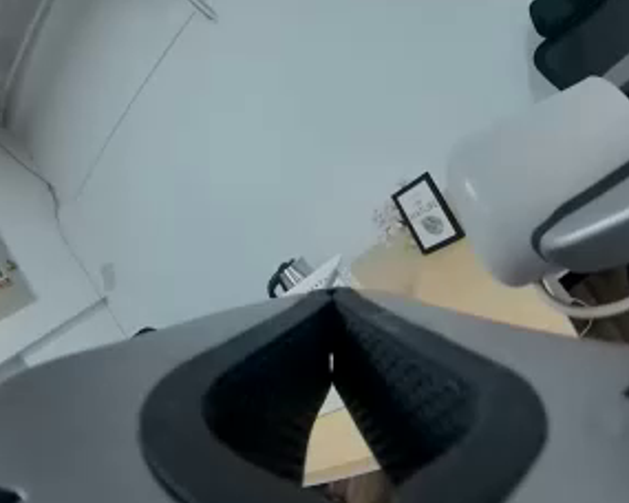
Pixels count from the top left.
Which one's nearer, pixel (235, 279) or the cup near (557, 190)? the cup near (557, 190)
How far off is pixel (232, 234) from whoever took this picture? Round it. 1.6 m
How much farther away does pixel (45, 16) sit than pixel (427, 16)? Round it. 0.4 m
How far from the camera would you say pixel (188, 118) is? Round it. 1.4 m
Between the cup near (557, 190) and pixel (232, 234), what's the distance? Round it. 1.6 m
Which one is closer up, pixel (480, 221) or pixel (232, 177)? pixel (480, 221)
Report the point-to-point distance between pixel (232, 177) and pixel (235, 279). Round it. 0.5 m
